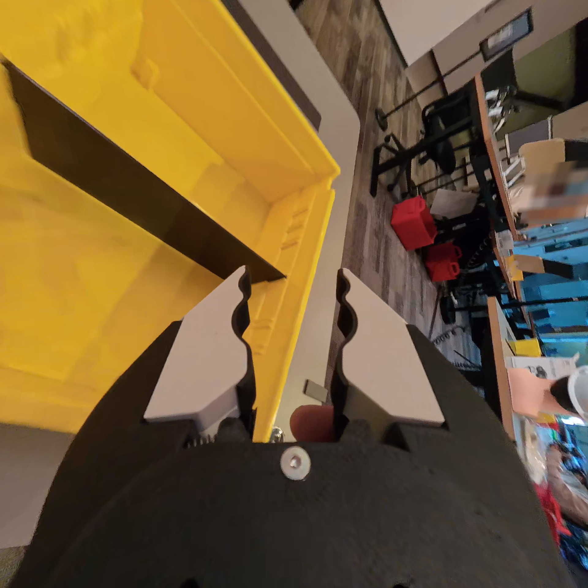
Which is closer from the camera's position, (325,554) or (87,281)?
(325,554)

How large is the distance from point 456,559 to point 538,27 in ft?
22.70

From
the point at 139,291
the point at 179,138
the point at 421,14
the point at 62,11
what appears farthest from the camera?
the point at 421,14

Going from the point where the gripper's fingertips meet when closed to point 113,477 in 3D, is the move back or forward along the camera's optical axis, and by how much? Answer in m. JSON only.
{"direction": "back", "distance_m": 0.102}

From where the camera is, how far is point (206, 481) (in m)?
0.05

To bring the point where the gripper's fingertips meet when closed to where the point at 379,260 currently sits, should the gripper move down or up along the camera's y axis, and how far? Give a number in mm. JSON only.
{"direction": "up", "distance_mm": 275}

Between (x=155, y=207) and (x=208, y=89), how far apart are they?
5.39 inches

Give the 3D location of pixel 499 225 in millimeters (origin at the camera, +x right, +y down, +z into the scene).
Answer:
(1827, -608, 2191)

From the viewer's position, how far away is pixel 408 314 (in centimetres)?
241.0

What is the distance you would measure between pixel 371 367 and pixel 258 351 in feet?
0.45

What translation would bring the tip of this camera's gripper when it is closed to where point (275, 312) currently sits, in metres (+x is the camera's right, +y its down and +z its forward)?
(-0.016, 0.030, 0.059)

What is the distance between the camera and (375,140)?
2532 millimetres

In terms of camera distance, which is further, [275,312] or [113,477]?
[275,312]

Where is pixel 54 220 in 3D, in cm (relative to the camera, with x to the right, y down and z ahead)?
(-17.3, -5.3, 17.8)

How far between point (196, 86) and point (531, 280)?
5.87 metres

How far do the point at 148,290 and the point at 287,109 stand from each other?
0.21 meters

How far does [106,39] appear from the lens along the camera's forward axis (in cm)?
17.6

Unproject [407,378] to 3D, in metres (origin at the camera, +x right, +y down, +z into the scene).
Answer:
(0.033, 0.025, 0.072)

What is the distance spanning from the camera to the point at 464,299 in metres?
3.80

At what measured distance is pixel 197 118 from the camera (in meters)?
0.26

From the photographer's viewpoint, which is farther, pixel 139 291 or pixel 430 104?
pixel 430 104

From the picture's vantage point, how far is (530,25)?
6.163 ft

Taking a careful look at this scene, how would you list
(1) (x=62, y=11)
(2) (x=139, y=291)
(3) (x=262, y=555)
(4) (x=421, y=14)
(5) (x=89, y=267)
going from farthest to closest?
(4) (x=421, y=14) → (2) (x=139, y=291) → (5) (x=89, y=267) → (1) (x=62, y=11) → (3) (x=262, y=555)

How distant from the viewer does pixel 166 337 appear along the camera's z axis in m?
0.09

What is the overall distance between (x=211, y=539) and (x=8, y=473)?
0.661 ft

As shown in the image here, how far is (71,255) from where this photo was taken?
18.2cm

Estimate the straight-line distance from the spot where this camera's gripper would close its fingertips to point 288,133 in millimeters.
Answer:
186
